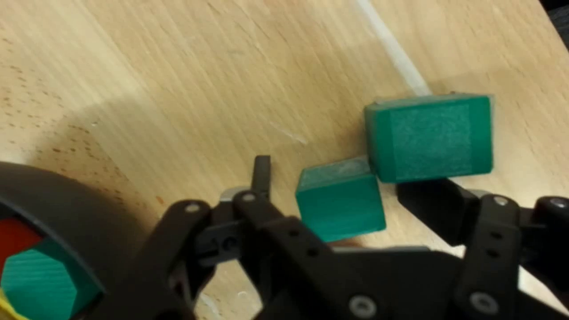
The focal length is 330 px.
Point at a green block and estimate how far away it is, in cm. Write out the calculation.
Location: (340, 205)
Edge pixels: (299, 209), (379, 192)
Size in pixels = √((379 − 299)² + (209 − 192)²) = 82 px
Actual size ≈ 3.2 cm
Depth = focal length × actual size / size in pixels = 330 × 3.2 / 82 = 12.9 cm
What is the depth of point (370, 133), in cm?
13.3
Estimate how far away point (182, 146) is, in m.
0.168
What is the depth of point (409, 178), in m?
0.119
